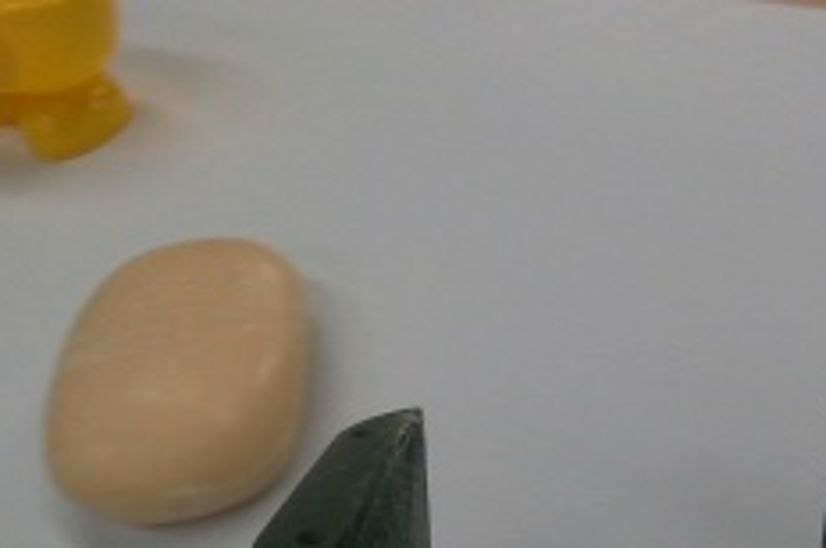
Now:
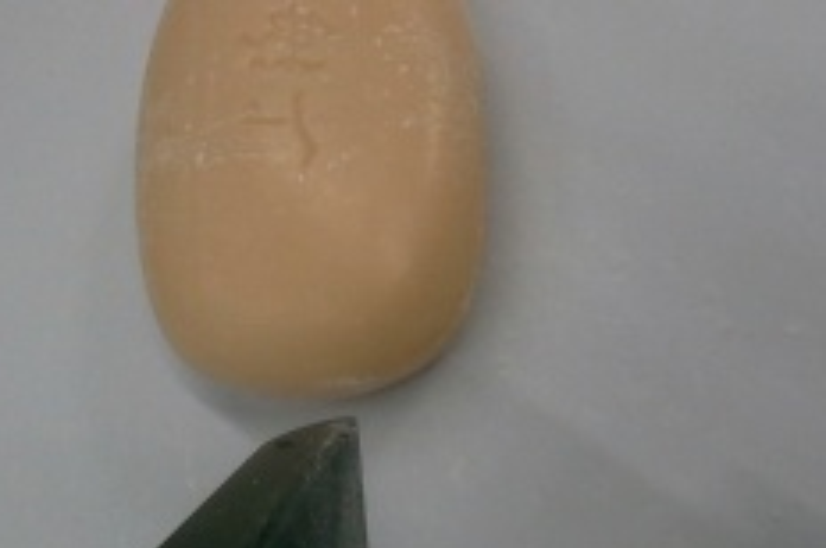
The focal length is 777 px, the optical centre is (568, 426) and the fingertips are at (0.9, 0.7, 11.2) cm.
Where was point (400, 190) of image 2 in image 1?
[238, 365]
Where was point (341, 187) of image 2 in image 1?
[196, 365]
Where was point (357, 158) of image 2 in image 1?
[210, 349]
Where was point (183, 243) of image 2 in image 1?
[76, 409]
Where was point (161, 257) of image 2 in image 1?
[59, 421]
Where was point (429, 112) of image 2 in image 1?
[265, 323]
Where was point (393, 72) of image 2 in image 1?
[241, 304]
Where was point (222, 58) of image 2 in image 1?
[126, 305]
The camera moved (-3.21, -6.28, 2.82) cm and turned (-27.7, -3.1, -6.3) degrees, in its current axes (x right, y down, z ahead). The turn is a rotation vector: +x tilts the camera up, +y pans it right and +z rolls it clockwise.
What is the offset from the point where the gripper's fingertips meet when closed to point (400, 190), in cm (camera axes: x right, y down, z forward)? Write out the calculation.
Same point in image 1: (238, 365)
Lens distortion: small
With the camera's turn undone = (238, 365) rotated by (27.7, 3.1, 6.3) degrees = (264, -99)
Shift in y = -99 - 190 = -289 px
Pixels from centre = -99 - 426 = -525 px
Depth = (focal length · move down - pixels from centre · move ahead) / shift = (777 · (-6.28) - (-525) · 2.82) / (-289) = (-4879.56 - (-1480.5)) / (-289) = -3399.06 / (-289) = 11.8 cm
Right of the camera = (x - centre x) · depth / focal length = (400 - 568) · 11.8 / 777 = -2.6 cm
Down from the camera = (y - centre y) · depth / focal length = (190 - 426) · 11.8 / 777 = -3.6 cm
Offset = (right, down, depth) - fingertips = (-2.6, -3.6, 11.8) - (0.9, 0.7, 11.2) = (-3.5, -4.3, 0.6) cm
If I closed now, would that point be between the fingertips? no
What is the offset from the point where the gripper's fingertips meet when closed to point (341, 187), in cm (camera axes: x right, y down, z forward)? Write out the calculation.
Same point in image 1: (196, 365)
Lens distortion: small
With the camera's turn undone = (196, 365) rotated by (27.7, 3.1, 6.3) degrees = (216, -104)
Shift in y = -104 - 187 = -291 px
Pixels from centre = -104 - 426 = -530 px
Depth = (focal length · move down - pixels from centre · move ahead) / shift = (777 · (-6.28) - (-530) · 2.82) / (-291) = (-4879.56 - (-1494.6)) / (-291) = -3384.96 / (-291) = 11.6 cm
Right of the camera = (x - centre x) · depth / focal length = (341 - 568) · 11.6 / 777 = -3.4 cm
Down from the camera = (y - centre y) · depth / focal length = (187 - 426) · 11.6 / 777 = -3.6 cm
Offset = (right, down, depth) - fingertips = (-3.4, -3.6, 11.6) - (0.9, 0.7, 11.2) = (-4.3, -4.3, 0.4) cm
If I closed now, would that point be between the fingertips? no
